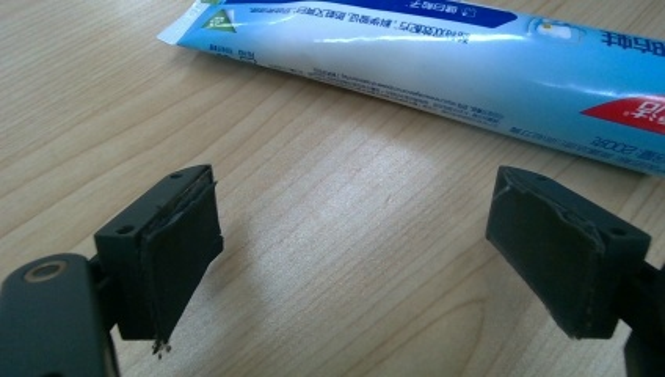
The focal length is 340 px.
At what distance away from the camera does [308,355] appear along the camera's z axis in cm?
9.9

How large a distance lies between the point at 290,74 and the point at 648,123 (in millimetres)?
118

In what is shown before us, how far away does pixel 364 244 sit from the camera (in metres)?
0.111

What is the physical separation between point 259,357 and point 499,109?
0.346ft

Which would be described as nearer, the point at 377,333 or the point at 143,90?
the point at 377,333

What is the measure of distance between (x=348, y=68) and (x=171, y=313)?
0.091m

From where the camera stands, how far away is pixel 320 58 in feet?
0.388

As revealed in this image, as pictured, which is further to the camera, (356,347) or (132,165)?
(132,165)

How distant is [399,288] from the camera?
0.348ft

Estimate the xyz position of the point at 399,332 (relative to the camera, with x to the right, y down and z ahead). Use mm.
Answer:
(20, 43, 101)

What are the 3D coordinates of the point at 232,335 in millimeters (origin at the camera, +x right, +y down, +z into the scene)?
(-30, 44, 101)

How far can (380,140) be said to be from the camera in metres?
0.126

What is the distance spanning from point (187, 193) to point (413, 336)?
7.5cm

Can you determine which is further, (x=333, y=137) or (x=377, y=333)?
(x=333, y=137)

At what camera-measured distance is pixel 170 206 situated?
2.92 inches

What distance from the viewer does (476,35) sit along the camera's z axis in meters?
0.104

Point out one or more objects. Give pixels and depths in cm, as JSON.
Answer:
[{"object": "toothpaste tube", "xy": [439, 71], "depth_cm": 10.8}]

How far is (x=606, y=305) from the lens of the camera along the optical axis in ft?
0.197
